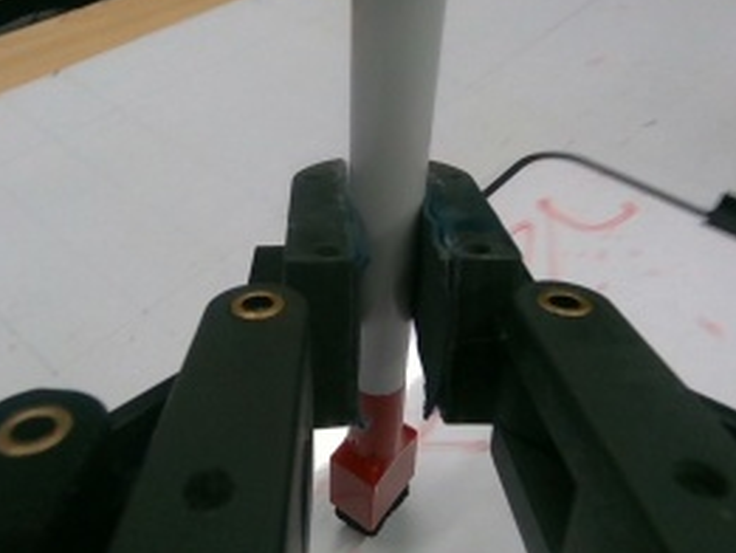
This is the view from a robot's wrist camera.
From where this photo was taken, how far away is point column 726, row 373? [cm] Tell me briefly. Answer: I'd estimate 17.1 centimetres.
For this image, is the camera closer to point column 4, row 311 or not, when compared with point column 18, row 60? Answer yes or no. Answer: yes
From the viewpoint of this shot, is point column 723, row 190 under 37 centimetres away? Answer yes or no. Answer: yes
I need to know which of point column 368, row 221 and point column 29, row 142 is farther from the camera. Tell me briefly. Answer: Point column 29, row 142.
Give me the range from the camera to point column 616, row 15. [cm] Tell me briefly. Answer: Its depth is about 34.5 centimetres.
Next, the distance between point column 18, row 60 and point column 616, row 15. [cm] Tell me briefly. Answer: It's about 33.2 centimetres.
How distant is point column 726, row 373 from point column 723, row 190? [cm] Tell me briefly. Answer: 9.5 centimetres
